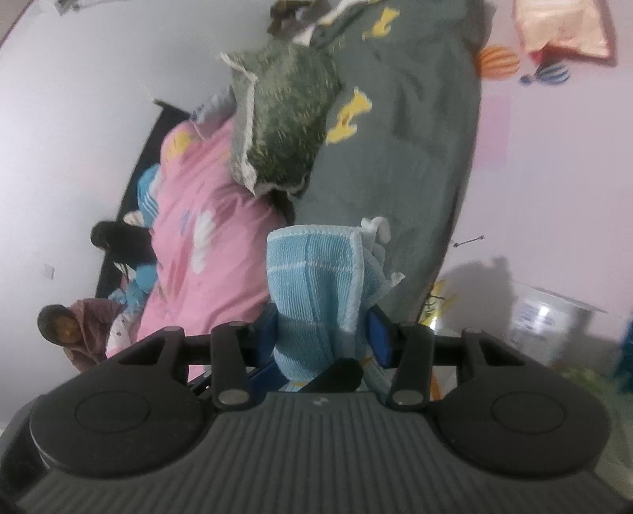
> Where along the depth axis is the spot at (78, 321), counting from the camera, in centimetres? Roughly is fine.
about 106 centimetres
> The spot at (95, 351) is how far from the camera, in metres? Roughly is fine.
about 1.06 metres
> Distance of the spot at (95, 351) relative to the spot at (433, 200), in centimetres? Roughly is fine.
about 155 centimetres
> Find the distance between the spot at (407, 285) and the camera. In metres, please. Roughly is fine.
about 0.25 metres
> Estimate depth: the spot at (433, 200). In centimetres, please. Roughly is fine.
about 25 centimetres
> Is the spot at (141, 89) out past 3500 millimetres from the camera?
no
